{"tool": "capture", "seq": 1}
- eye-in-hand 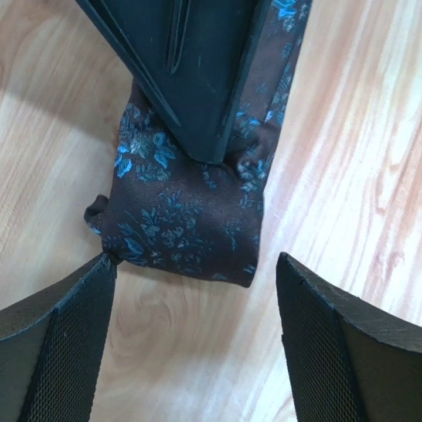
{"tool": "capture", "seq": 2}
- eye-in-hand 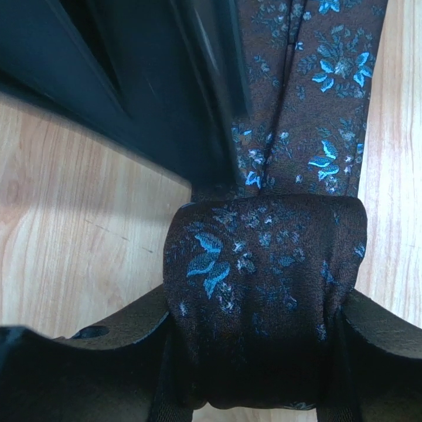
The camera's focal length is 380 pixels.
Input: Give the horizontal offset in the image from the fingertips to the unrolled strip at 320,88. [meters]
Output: right 0.023 m
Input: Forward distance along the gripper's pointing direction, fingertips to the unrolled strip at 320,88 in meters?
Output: 0.048 m
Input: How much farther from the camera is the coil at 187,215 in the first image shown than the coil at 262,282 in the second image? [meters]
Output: 0.038 m
